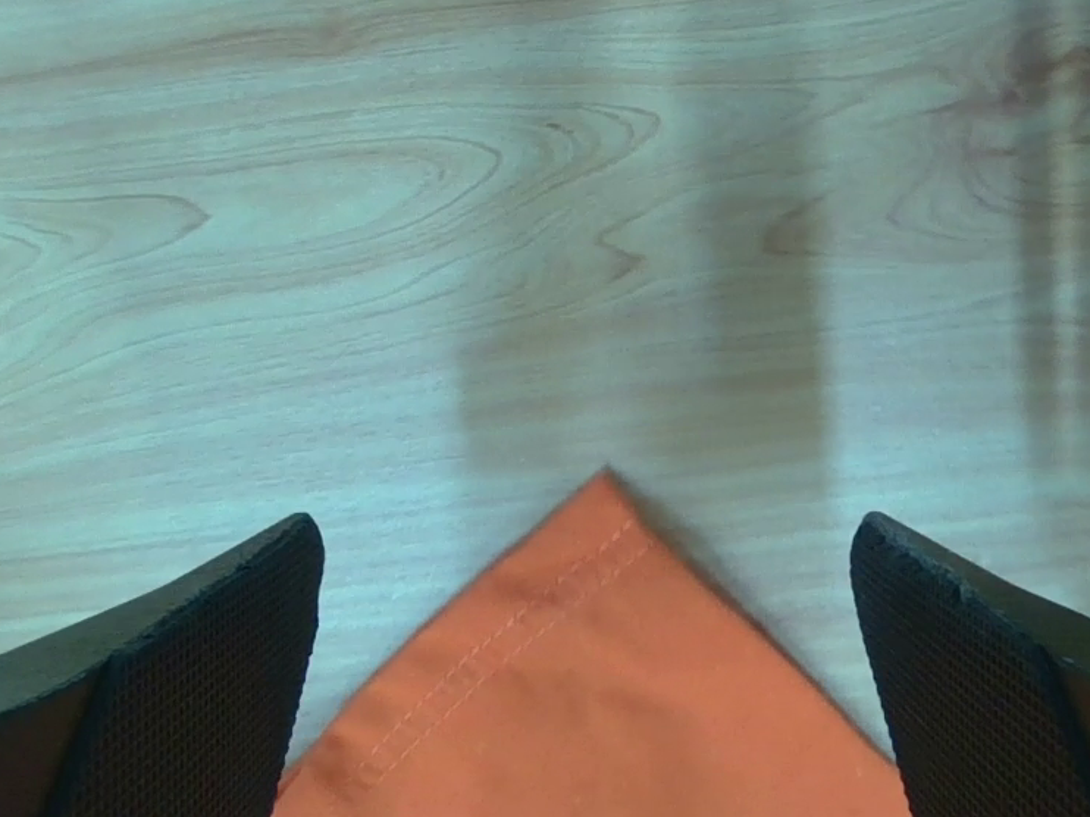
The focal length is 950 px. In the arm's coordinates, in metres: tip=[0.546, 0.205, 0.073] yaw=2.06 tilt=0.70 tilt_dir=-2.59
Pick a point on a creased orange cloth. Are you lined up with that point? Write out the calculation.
Creased orange cloth: pixel (589, 773)
Where the gripper would land if it went straight down: (607, 447)
Gap right in the picture ≈ -0.005 m
Gap up in the picture ≈ -0.078 m
Picture right, in the arm's axes = (cos(yaw), sin(yaw)) = (cos(2.06), sin(2.06)) = (-0.470, 0.883)
Picture up, in the arm's axes = (-sin(yaw), cos(yaw)) = (-0.883, -0.470)
Move = gap right * picture right + gap up * picture up = -0.005 * (-0.470, 0.883) + (-0.078) * (-0.883, -0.470) = (0.071, 0.032) m
Goal = tip + move = (0.546, 0.205) + (0.071, 0.032) = (0.617, 0.237) m
Distance to move = sqrt(0.071^2 + 0.032^2) = 0.078 m
Lined up (within 0.02 m)? 0.078 >= 0.02, so no
